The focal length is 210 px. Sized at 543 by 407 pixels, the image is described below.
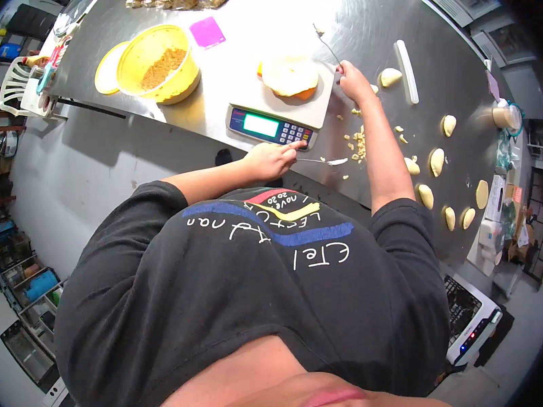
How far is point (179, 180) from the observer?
0.317 m

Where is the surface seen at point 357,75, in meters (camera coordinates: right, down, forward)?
(0.189, -0.270, 0.355)

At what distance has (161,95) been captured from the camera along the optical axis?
0.370m

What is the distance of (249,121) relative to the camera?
44.7 centimetres

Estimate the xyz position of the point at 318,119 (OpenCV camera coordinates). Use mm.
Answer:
(105, -182, 420)

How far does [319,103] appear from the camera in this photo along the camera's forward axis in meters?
0.414

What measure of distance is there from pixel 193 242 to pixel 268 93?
375 mm

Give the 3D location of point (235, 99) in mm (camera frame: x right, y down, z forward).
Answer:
(-77, -234, 423)

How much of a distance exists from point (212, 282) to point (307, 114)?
39.3cm

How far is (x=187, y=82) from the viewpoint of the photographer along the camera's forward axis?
0.399m

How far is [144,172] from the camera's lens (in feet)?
4.320

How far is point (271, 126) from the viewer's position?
447mm

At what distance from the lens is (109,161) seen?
4.208 ft

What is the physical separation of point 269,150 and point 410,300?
36.9 cm

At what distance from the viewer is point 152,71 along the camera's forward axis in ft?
1.354

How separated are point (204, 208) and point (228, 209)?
0.89 inches

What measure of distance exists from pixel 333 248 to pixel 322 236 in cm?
1.8

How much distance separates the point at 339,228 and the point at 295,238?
0.047 meters
